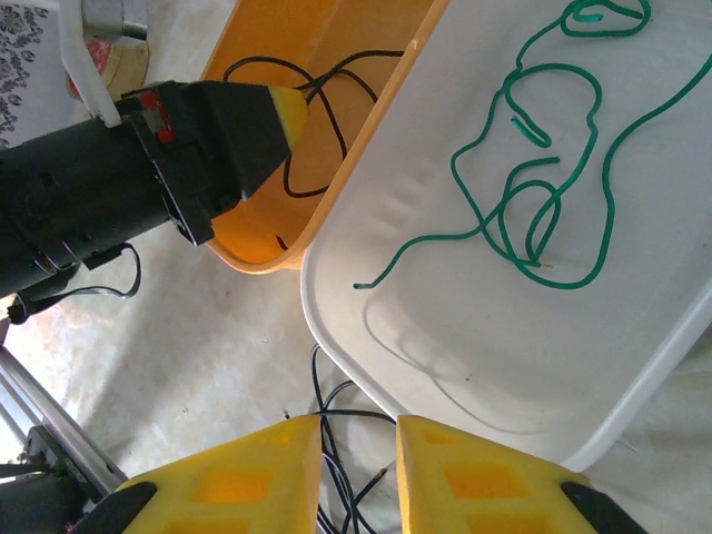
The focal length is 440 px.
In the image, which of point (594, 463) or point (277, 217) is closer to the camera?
point (594, 463)

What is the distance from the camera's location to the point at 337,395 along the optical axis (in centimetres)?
28.9

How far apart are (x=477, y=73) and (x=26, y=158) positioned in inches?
9.30

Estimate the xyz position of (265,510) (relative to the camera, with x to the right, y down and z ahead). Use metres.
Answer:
(-0.012, 0.032, 0.058)

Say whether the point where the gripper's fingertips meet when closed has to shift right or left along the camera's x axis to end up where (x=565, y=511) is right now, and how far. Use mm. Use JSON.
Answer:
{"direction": "right", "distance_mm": 27}

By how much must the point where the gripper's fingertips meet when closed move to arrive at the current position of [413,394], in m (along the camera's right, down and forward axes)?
(0.033, 0.037, 0.166)

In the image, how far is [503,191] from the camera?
9.71 inches

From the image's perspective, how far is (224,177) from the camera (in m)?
0.21

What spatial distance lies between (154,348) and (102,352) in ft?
0.28

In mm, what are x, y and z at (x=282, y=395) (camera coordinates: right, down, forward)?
(-53, 89, 313)

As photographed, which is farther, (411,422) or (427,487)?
(411,422)

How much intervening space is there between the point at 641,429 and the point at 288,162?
27.5cm

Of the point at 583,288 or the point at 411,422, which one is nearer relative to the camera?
the point at 411,422

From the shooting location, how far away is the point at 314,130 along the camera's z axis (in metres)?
0.33

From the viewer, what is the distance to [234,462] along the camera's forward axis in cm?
7.0

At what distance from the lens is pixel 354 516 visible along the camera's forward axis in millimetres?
262

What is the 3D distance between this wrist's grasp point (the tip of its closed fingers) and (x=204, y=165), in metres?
0.15

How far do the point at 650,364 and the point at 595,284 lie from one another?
4.3 cm

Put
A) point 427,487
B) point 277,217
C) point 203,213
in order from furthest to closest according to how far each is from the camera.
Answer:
point 277,217 → point 203,213 → point 427,487

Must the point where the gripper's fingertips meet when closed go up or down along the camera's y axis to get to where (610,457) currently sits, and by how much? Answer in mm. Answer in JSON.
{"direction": "down", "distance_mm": 53}

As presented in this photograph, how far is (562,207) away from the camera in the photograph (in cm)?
22.8

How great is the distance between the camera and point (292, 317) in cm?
31.8

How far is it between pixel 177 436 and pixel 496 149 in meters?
0.33

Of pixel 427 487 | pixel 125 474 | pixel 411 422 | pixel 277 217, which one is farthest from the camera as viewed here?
pixel 125 474

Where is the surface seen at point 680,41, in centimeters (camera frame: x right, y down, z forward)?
(15.6, -11.1, 20.9)

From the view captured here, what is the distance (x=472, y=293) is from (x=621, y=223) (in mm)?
82

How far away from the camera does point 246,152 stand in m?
0.21
